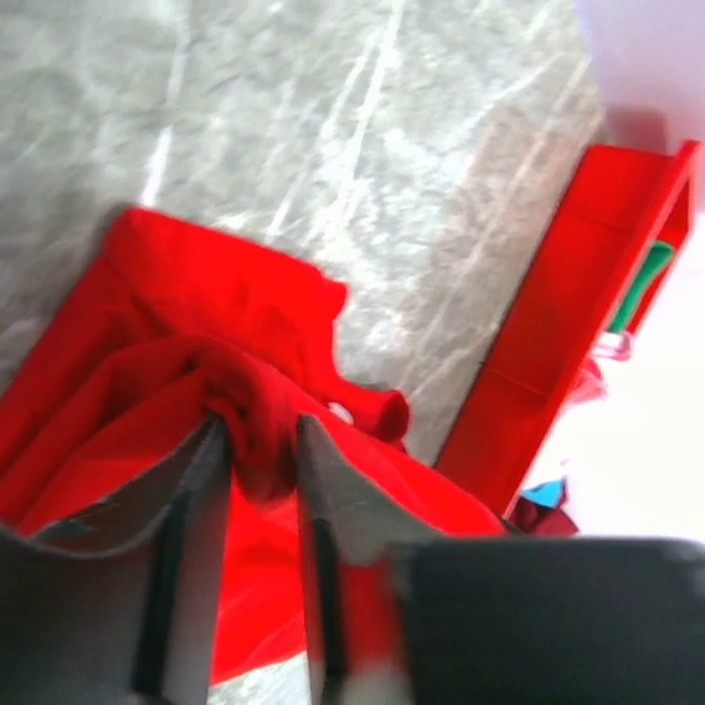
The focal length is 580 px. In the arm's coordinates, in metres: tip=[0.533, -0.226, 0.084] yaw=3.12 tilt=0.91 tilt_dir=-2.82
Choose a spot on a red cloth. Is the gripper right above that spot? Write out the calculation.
Red cloth: pixel (190, 322)
Where the gripper would land: (194, 383)
Error right in the image ≈ 0.019 m
Error up in the image ≈ 0.002 m
Image right, in the arm's axes = (cos(yaw), sin(yaw)) = (cos(3.12), sin(3.12)) = (-1.000, 0.022)
Image up, in the arm's axes = (-sin(yaw), cos(yaw)) = (-0.022, -1.000)
Move = error right · image right + error up · image up = 0.019 · (-1.000, 0.022) + 0.002 · (-0.022, -1.000) = (-0.019, -0.002) m
New position = tip + move = (0.533, -0.226) + (-0.019, -0.002) = (0.514, -0.228) m
Length of the move = √((-0.019)² + (-0.002)²) = 0.019 m
Lined up (within 0.02 m)? 0.019 < 0.02, so yes
